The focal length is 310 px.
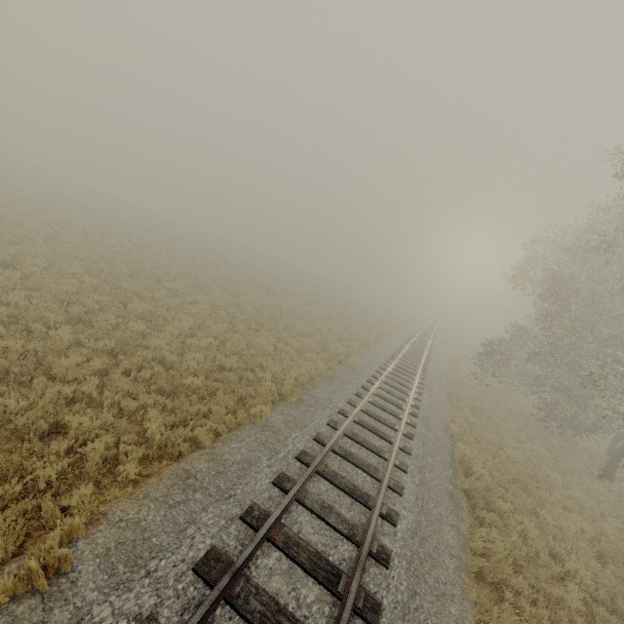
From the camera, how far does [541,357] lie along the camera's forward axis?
1697 centimetres

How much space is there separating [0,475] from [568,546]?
43.3 ft

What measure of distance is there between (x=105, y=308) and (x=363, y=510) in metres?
10.9

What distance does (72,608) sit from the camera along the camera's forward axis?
3516 mm

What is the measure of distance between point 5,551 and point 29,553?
2.47 ft

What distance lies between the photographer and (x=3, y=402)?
582cm

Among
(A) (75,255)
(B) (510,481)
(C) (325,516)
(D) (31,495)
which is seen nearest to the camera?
(D) (31,495)

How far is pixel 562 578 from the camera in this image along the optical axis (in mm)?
7918

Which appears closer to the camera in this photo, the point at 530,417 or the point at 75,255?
the point at 75,255

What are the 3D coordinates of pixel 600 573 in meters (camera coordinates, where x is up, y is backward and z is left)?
(-6.56, -7.81, -7.21)

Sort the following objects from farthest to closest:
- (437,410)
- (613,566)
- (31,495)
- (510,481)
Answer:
(437,410) > (510,481) > (613,566) > (31,495)

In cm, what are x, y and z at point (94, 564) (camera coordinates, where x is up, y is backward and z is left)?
(-322, -398, 278)

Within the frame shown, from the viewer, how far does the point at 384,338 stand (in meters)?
27.2

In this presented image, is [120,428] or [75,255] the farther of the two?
[75,255]

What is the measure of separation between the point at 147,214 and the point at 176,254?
101 feet

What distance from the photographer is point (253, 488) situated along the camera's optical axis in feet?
19.4

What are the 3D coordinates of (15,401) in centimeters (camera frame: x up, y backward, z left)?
(-175, -611, 582)

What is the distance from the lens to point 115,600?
3.68m

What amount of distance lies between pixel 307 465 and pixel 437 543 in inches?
124

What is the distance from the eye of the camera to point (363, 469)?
773cm

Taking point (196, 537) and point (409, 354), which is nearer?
point (196, 537)
